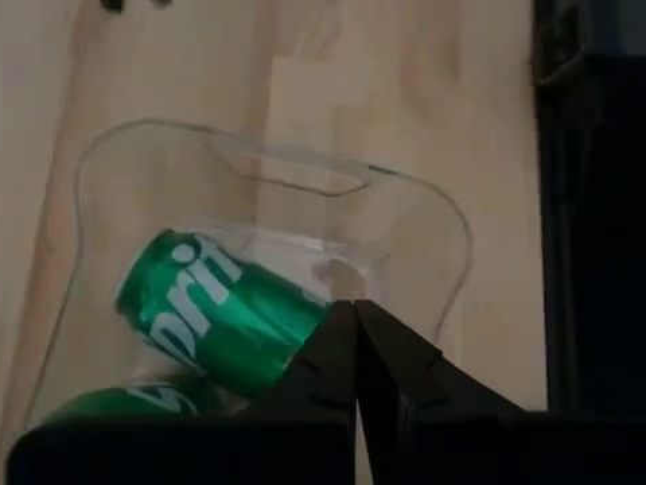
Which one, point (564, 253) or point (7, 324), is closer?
point (7, 324)

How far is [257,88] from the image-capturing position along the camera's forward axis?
0.308 meters

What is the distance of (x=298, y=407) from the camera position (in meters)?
0.058

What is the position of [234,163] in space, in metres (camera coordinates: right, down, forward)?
(-0.060, -0.053, 0.295)

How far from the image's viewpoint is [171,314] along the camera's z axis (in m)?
0.204

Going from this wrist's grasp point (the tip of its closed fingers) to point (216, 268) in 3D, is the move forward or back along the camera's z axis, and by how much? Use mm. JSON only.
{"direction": "forward", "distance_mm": 102}

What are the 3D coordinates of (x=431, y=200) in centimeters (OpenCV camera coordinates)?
(7.5, -2.9, 30.5)

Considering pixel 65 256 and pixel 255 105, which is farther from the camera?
pixel 255 105

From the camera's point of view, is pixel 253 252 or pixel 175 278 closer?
pixel 175 278

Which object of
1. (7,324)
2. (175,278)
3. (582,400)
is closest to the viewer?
(175,278)

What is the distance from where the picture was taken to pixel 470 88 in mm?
326

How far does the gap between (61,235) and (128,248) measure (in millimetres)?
44

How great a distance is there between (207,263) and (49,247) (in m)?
0.132

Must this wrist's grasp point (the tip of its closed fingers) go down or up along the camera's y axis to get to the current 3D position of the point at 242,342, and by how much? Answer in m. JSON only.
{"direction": "down", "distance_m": 0.027}

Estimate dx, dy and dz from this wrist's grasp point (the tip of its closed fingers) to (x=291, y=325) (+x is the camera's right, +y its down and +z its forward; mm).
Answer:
(-21, 19, 96)

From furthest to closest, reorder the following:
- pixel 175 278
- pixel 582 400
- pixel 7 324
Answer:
1. pixel 582 400
2. pixel 7 324
3. pixel 175 278

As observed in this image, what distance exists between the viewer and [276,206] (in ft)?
0.957

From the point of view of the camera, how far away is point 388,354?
0.247 ft

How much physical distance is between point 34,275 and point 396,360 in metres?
0.273

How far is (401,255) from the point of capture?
29.4cm

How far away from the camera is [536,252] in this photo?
0.305 metres

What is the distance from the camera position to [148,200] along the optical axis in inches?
11.15

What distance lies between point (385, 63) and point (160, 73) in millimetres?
162

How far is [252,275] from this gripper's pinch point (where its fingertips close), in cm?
11.4

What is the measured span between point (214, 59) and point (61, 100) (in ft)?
0.356

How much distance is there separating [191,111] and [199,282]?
0.483ft

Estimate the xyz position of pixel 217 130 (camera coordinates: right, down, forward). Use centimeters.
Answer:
(-7.3, -7.7, 29.8)
